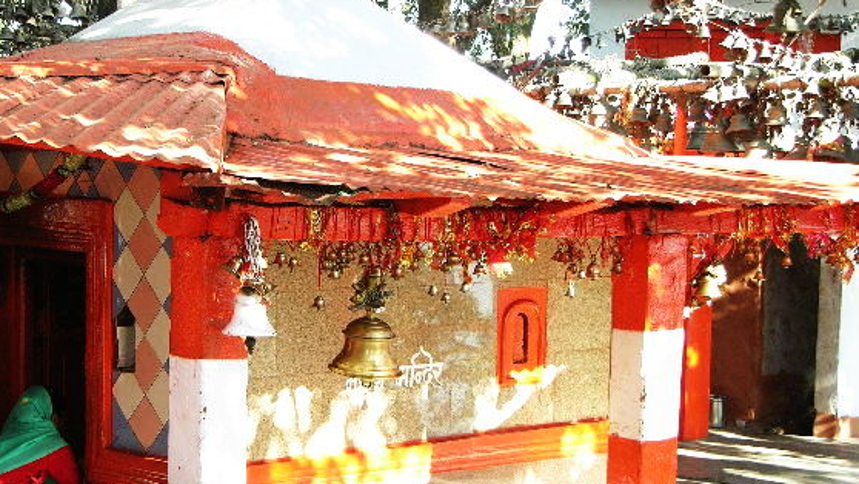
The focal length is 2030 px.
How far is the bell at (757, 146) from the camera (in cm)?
1260.0
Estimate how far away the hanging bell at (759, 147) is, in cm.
1260.0
